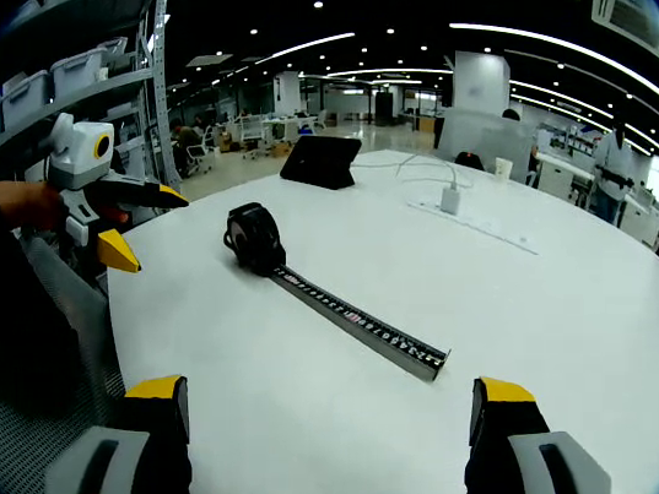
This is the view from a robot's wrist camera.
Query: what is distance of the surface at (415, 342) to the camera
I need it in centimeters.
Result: About 22.0 centimeters from the camera.
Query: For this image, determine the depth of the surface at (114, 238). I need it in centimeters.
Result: It's 15.4 centimeters away.
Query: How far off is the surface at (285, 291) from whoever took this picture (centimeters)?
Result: 30.8 centimeters or so.
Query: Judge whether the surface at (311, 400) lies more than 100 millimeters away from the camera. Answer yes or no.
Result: Yes.
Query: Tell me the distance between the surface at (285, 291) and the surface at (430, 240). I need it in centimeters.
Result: About 24.7 centimeters, straight-line.
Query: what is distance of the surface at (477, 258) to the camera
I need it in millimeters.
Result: 358 millimeters, roughly.
